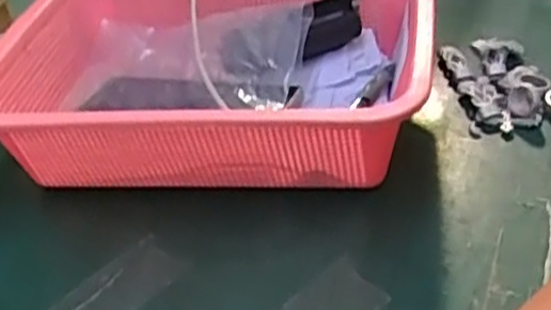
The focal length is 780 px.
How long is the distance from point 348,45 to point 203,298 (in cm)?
22.7

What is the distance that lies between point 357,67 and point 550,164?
5.99 inches

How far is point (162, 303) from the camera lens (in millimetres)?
454

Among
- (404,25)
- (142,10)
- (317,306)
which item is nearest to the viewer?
(317,306)

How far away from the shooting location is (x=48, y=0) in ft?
1.971

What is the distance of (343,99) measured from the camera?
562mm

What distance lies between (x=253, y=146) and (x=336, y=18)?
0.168 metres

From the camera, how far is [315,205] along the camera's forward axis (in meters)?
0.501

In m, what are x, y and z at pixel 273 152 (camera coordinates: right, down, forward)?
(-0.001, -0.002, 0.471)

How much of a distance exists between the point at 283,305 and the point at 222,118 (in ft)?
0.359

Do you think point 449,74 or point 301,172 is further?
point 449,74

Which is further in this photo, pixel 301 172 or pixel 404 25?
pixel 404 25

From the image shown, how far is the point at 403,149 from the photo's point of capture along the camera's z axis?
52.2 centimetres

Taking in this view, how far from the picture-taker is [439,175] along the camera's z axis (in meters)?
0.511

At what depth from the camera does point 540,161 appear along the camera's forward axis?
50.6 centimetres

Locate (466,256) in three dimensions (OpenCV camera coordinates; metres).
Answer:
(0.110, 0.058, 0.449)

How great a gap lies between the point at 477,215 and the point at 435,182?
0.151 feet

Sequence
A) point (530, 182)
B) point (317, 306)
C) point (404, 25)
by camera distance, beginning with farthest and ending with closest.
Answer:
point (404, 25)
point (530, 182)
point (317, 306)

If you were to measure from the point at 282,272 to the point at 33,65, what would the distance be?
0.825 feet

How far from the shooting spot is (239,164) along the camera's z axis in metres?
0.487

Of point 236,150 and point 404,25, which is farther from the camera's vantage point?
point 404,25

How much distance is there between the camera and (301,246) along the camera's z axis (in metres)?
0.471

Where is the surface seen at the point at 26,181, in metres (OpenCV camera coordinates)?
(-0.172, 0.018, 0.548)
